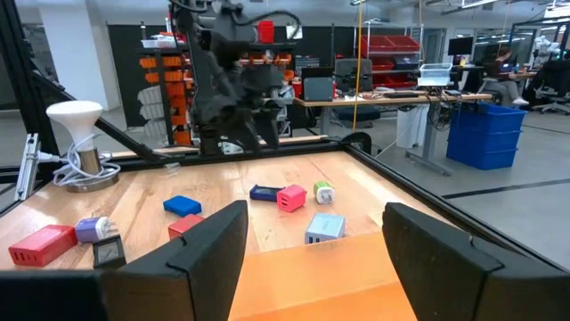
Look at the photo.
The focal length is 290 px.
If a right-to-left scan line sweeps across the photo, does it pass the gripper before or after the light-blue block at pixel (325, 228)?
After
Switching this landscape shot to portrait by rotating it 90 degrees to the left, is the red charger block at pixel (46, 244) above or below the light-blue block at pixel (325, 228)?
Below
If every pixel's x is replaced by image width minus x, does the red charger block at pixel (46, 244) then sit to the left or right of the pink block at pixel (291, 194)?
Right
